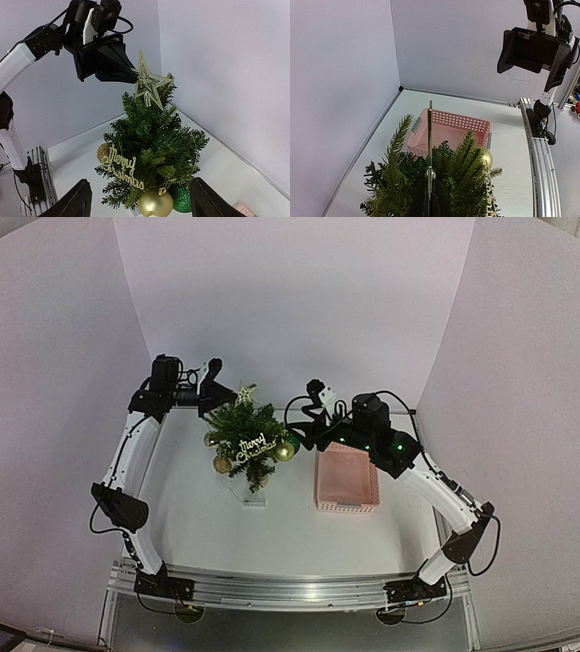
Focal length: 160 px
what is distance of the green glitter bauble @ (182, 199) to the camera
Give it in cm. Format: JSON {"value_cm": 24.6}
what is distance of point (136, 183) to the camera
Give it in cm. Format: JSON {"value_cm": 22.3}
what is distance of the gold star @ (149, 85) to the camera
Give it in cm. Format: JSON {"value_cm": 22.1}
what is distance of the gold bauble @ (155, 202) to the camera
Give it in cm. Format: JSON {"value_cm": 20.8}
